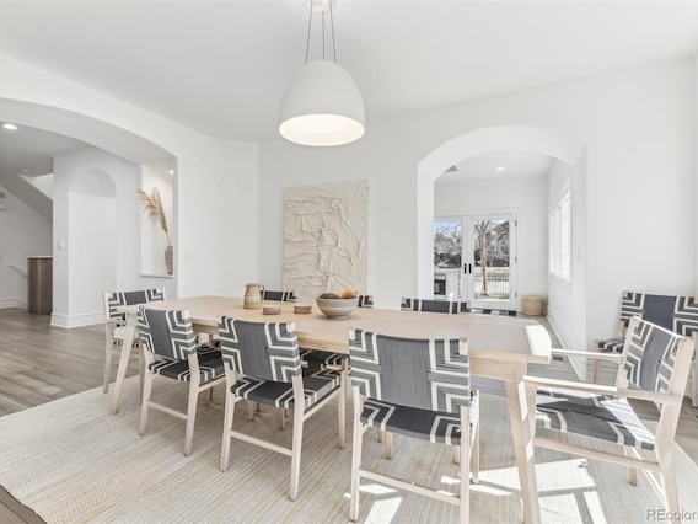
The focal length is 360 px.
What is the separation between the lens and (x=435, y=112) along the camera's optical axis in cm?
376

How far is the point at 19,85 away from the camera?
2772mm

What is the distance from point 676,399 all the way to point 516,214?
6.43m

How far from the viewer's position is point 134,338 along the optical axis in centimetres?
269

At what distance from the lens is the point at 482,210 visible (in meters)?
7.48

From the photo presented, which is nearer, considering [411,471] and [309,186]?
[411,471]

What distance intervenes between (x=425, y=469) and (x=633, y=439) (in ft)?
2.99

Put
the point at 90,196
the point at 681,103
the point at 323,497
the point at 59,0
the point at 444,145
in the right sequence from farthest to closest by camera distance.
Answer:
the point at 90,196 → the point at 444,145 → the point at 681,103 → the point at 59,0 → the point at 323,497

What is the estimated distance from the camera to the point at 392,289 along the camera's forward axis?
13.3 feet

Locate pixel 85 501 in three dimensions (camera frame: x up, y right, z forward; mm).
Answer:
(-1072, -1185, 1578)

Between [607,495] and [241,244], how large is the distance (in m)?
4.28

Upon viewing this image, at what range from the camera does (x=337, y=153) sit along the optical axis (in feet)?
14.1

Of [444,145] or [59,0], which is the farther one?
[444,145]

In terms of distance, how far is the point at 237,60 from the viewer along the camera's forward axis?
112 inches

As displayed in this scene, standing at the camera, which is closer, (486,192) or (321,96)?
(321,96)

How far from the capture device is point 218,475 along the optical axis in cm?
180

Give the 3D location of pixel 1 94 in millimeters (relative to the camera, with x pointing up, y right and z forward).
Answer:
(1291, -2673, 2672)

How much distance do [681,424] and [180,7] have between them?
13.6ft

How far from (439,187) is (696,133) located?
201 inches

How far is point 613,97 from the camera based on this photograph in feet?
10.2

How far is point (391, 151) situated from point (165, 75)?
2.28m

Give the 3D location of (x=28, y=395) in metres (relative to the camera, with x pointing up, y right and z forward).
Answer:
(-1.04, -2.51, 2.73)

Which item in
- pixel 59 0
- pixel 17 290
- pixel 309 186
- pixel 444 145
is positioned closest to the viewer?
pixel 59 0
